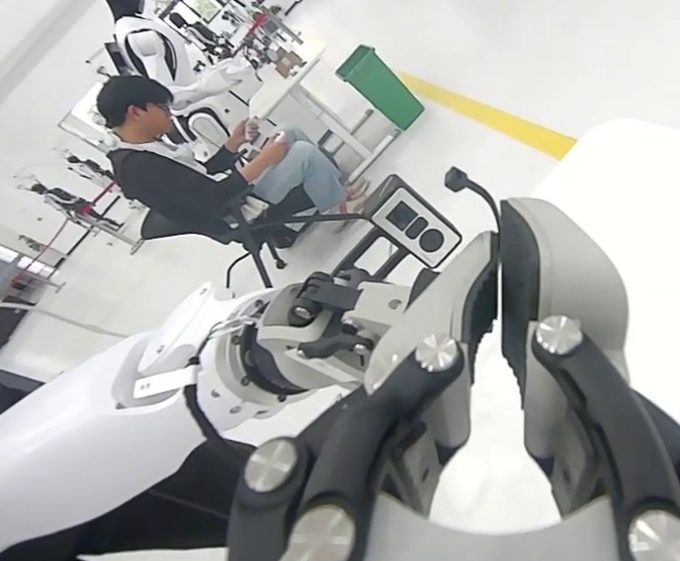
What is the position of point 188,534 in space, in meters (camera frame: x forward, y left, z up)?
(0.777, 0.183, -0.344)

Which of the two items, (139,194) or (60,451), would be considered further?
(139,194)

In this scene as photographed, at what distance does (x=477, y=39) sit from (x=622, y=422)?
3.058 metres

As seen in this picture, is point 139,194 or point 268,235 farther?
point 268,235

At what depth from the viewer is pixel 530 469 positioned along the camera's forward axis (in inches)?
13.38

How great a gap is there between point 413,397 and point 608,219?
15.70 inches

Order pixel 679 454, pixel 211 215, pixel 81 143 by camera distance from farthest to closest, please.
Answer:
1. pixel 81 143
2. pixel 211 215
3. pixel 679 454

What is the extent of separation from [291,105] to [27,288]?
165.06 inches

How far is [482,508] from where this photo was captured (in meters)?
0.361

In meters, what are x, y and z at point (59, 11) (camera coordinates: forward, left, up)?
(5.615, 2.725, 2.841)

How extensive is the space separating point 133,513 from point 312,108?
2.449 meters

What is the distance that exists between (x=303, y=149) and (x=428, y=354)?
2.129 m

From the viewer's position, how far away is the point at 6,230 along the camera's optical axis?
6.011m

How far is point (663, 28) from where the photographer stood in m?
1.323

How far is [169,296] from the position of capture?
13.067 ft

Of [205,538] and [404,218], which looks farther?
[205,538]

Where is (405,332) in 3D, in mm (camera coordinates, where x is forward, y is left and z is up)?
(96, -14, -11)

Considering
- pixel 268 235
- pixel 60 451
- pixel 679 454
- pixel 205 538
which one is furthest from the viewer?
pixel 268 235

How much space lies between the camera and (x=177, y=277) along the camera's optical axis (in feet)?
13.446

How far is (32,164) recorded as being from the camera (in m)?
6.000

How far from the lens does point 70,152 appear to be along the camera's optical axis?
586.8 centimetres

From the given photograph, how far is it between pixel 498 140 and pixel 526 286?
197.4 cm

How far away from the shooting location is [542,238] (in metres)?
0.093
